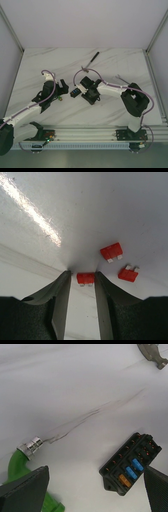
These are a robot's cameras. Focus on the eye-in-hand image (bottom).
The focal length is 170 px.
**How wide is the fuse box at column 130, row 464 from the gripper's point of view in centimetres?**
4.8

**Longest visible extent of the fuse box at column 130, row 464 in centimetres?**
10.6

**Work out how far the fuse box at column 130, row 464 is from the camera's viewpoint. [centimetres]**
23.7

